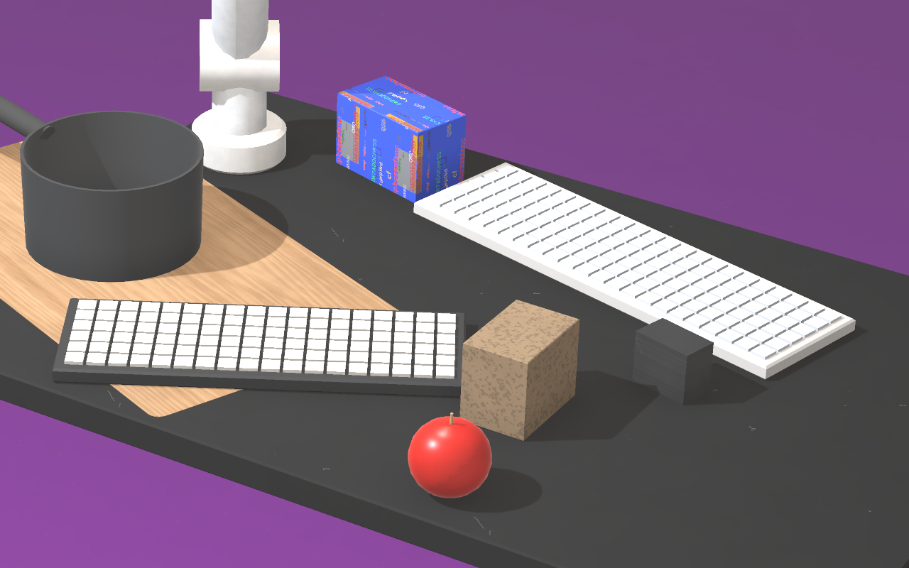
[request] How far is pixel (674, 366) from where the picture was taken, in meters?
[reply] Approx. 2.74 m.
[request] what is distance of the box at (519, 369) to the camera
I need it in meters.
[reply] Approx. 2.65 m.
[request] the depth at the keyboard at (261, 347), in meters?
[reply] Approx. 2.78 m.
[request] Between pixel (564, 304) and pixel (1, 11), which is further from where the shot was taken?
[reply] Pixel (1, 11).
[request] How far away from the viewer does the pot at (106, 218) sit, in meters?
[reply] Approx. 2.87 m.
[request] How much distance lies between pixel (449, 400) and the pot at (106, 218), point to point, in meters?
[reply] Approx. 0.37 m.
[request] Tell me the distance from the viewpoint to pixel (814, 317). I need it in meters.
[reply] Approx. 2.86 m.
